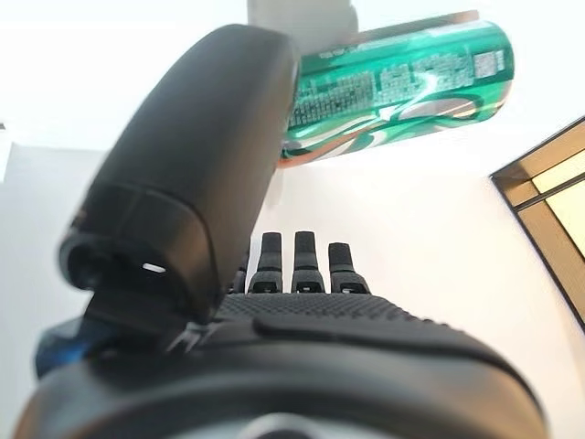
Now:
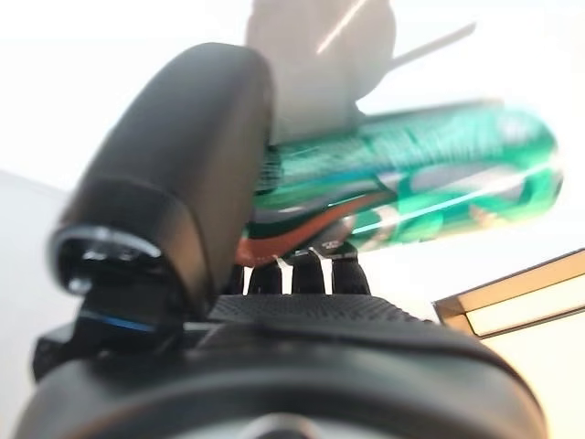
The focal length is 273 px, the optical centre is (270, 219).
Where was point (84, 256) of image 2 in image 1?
on the gripper
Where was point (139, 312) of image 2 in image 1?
on the gripper
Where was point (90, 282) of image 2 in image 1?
on the gripper
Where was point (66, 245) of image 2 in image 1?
on the gripper
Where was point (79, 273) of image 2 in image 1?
on the gripper
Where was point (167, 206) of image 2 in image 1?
on the gripper
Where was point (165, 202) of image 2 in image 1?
on the gripper
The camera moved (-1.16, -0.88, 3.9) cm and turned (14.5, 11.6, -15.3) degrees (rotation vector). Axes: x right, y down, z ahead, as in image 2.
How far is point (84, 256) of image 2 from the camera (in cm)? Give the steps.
Match in image 1: it moves with the camera, so can't triangulate
Depth by eye ~ 4.6 cm
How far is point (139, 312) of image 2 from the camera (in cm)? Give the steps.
Match in image 1: it moves with the camera, so can't triangulate
Depth by eye ~ 4.6 cm
